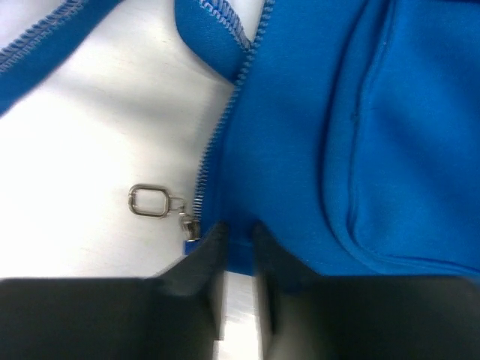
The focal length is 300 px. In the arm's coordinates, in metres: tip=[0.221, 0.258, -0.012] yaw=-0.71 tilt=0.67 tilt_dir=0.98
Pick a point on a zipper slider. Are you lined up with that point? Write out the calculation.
Zipper slider: pixel (190, 225)
Spot straight below the gripper: (239, 228)
Gap right in the picture ≈ -0.025 m
Gap up in the picture ≈ 0.003 m
Picture right, in the arm's axes = (cos(yaw), sin(yaw)) = (cos(-0.71), sin(-0.71)) = (0.758, -0.652)
Picture up, in the arm's axes = (-sin(yaw), cos(yaw)) = (0.652, 0.758)
Move = gap right * picture right + gap up * picture up = -0.025 * (0.758, -0.652) + 0.003 * (0.652, 0.758) = (-0.017, 0.019) m
New position = tip + move = (0.221, 0.258) + (-0.017, 0.019) = (0.204, 0.277) m
Length of the move = sqrt((-0.017)^2 + 0.019^2) = 0.025 m
Lined up (within 0.02 m)? 0.025 >= 0.02, so no
